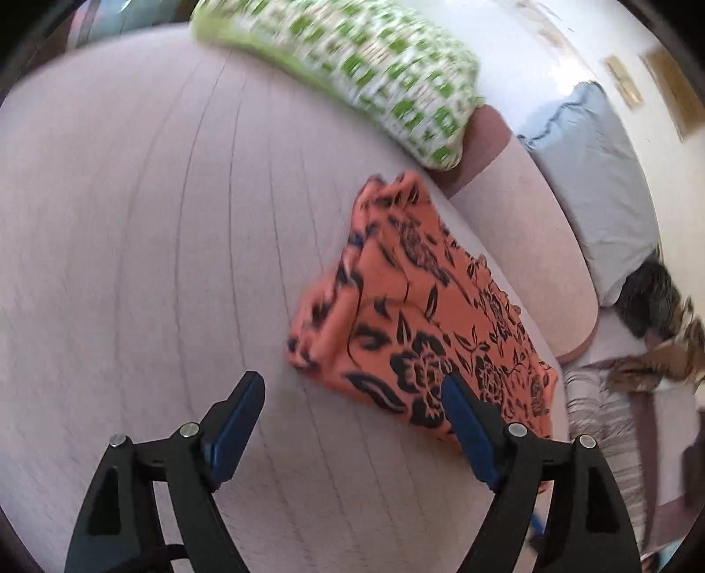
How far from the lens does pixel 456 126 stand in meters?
0.334

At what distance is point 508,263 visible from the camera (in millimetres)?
546

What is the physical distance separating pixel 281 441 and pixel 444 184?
0.528 meters

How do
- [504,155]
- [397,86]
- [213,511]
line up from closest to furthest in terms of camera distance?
[213,511], [397,86], [504,155]

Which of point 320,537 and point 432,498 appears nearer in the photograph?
point 320,537

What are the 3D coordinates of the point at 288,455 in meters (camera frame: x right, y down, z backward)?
(-0.033, 0.077, -0.120)

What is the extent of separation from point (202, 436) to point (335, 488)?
3.81 inches

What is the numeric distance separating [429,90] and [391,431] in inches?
16.61

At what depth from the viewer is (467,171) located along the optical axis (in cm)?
46.0

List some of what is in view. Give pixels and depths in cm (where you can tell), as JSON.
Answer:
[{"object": "green-and-white checked cushion", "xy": [379, 75], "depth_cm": 27.8}, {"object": "pale quilted sofa seat", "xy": [154, 265]}]

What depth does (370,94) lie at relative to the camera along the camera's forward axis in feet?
1.006

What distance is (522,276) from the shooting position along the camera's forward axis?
1.821 feet

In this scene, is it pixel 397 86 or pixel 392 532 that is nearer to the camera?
pixel 392 532

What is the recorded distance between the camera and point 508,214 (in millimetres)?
485

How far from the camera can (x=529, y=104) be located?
48.7 cm

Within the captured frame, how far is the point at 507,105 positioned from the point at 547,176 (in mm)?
253

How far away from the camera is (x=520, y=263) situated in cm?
53.7

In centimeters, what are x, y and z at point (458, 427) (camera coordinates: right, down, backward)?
(3.8, 4.4, -8.5)
